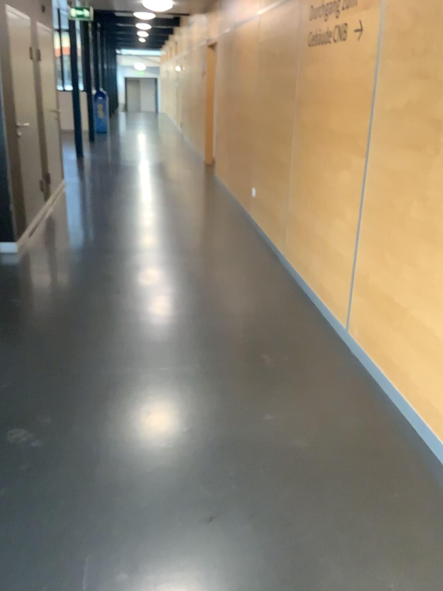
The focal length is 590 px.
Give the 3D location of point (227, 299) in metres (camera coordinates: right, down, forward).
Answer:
(0.04, 0.03, 4.16)

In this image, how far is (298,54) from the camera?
4.84 m

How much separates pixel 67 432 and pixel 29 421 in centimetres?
20

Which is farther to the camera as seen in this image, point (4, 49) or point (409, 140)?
point (4, 49)

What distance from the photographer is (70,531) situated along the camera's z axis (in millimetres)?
1975

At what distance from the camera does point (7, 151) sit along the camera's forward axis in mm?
4643

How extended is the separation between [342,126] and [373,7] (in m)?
0.68

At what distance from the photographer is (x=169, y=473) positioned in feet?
7.51

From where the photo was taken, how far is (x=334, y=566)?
6.11ft

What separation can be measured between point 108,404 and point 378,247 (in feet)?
5.02

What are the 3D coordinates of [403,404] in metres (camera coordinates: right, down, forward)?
(0.84, 0.50, 2.72)

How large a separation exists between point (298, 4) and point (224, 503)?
13.7ft

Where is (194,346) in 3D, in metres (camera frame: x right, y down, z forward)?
(-0.16, 0.30, 3.40)

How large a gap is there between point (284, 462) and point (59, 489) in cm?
88

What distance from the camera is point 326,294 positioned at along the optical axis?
3929 mm

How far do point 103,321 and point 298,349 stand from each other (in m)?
1.22

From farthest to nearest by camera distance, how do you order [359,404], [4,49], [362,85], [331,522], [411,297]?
[4,49]
[362,85]
[359,404]
[411,297]
[331,522]

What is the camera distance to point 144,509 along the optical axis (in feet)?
6.86

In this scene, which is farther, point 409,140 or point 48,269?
point 48,269

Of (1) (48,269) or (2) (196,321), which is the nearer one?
(2) (196,321)

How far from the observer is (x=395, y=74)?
274cm

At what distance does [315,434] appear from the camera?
8.46 feet

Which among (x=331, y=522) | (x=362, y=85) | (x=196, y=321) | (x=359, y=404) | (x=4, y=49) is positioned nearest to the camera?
(x=331, y=522)
